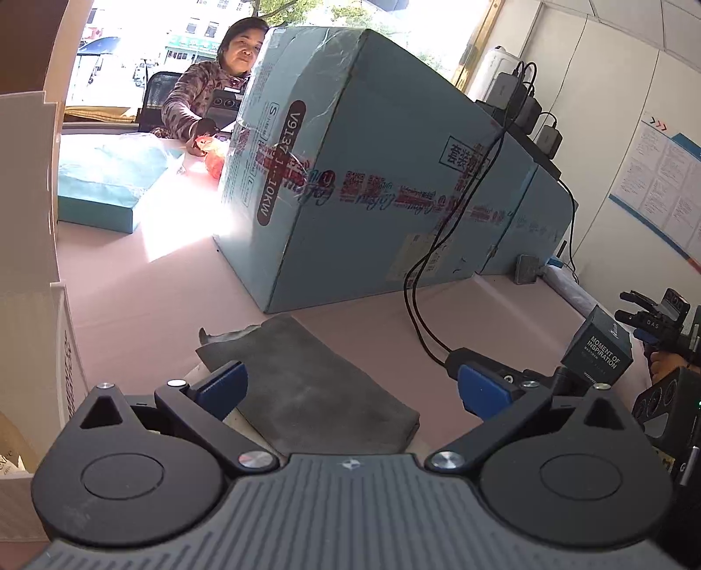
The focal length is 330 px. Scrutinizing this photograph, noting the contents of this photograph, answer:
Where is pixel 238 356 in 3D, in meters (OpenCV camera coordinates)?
(-0.084, 0.052, 0.231)

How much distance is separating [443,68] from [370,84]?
311.6 cm

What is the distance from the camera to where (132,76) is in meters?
2.24

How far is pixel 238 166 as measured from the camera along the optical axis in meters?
0.33

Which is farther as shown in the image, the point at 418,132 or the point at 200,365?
the point at 418,132

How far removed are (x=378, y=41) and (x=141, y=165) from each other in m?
0.44

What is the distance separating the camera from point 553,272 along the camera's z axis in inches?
37.23

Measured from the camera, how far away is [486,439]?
6.7 cm

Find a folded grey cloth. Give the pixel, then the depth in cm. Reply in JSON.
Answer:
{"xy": [316, 390], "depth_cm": 24.5}

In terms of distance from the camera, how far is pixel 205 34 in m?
2.37

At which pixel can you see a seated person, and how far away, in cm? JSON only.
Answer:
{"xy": [197, 97], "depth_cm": 93.0}

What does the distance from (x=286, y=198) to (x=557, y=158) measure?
248.6 centimetres

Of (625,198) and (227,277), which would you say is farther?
(625,198)

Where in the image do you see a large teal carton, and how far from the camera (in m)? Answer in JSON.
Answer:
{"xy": [373, 176], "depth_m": 0.304}

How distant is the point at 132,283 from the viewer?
0.925ft

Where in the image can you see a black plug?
(465, 358)

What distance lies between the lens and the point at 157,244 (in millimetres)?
352

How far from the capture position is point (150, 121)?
1.11 meters

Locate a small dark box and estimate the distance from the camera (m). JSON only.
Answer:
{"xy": [598, 351], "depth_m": 0.449}

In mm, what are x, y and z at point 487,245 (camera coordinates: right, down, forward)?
(275, -83, 624)

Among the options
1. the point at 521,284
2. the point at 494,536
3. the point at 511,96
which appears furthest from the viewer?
the point at 521,284

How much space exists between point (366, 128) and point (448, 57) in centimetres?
314.5

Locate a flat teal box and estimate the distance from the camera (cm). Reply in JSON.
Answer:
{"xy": [110, 180], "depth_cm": 36.1}
